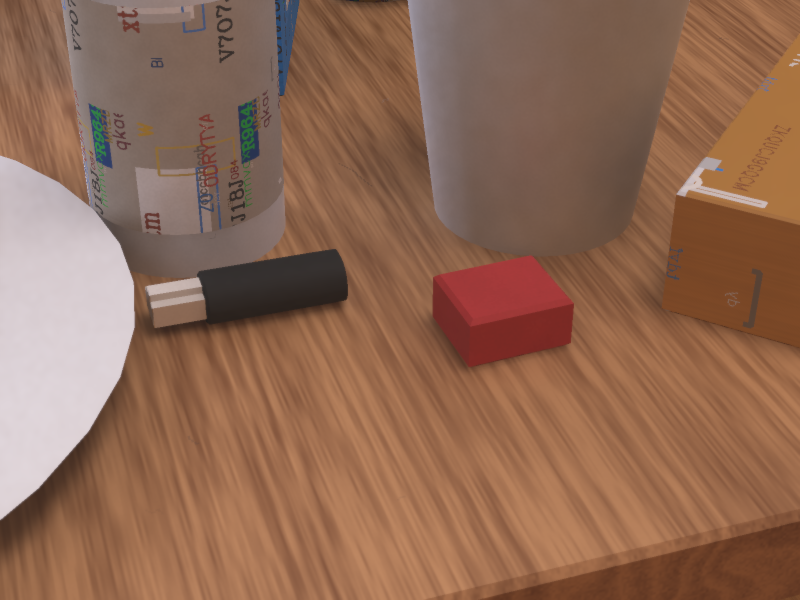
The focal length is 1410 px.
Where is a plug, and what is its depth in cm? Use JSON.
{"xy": [250, 289], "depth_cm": 39.5}
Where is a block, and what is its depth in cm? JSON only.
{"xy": [502, 310], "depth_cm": 37.8}
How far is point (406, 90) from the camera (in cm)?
52.8
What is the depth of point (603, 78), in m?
0.39
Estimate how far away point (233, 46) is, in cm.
38.7
